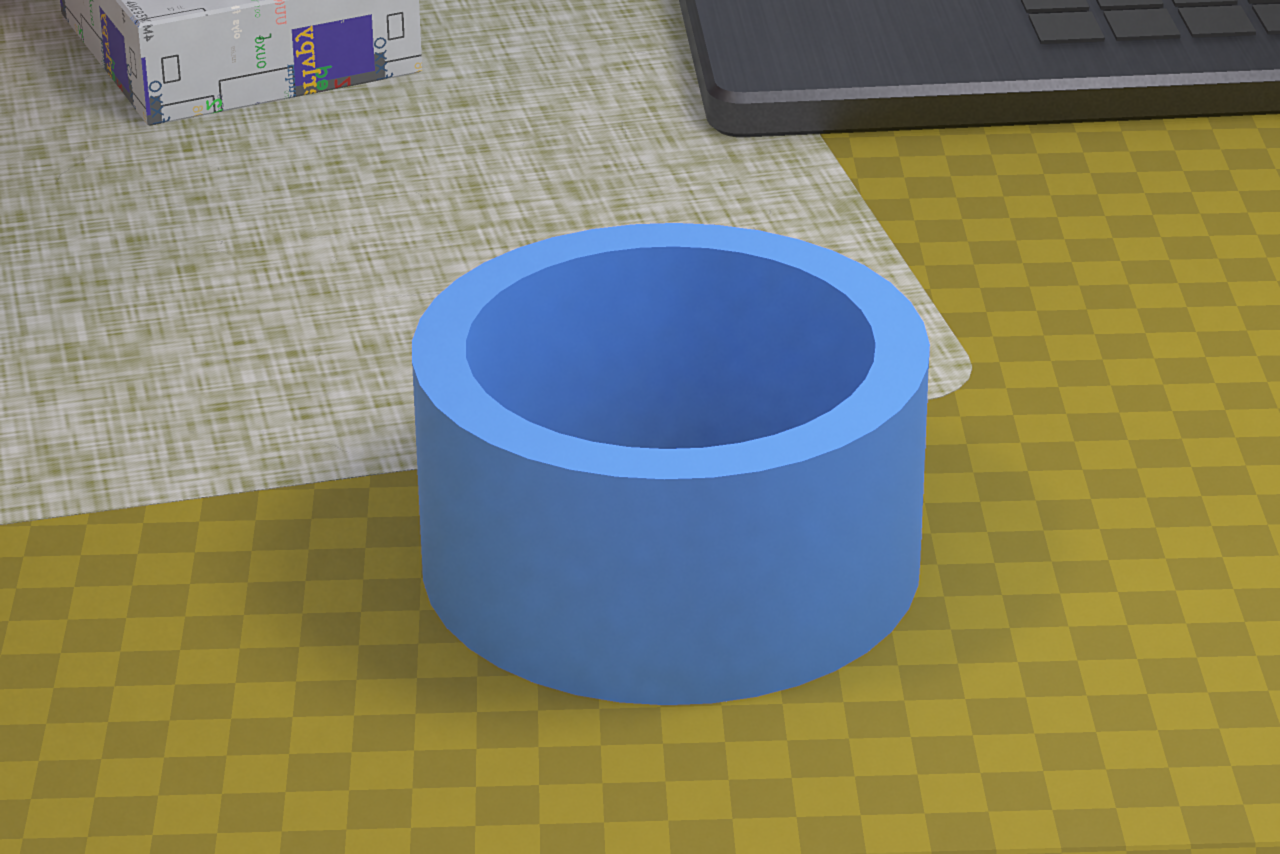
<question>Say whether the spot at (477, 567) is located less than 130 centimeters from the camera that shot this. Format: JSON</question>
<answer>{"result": true}</answer>
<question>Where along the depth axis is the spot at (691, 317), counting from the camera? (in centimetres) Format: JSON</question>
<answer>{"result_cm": 64.3}</answer>
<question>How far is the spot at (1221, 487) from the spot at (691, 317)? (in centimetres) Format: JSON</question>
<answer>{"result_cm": 11.1}</answer>
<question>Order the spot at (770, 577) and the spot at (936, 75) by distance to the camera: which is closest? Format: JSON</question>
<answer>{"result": "spot at (770, 577)"}</answer>
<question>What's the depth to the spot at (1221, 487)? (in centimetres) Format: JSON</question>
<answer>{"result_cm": 64.8}</answer>
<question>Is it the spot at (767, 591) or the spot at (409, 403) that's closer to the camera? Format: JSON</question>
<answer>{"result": "spot at (767, 591)"}</answer>
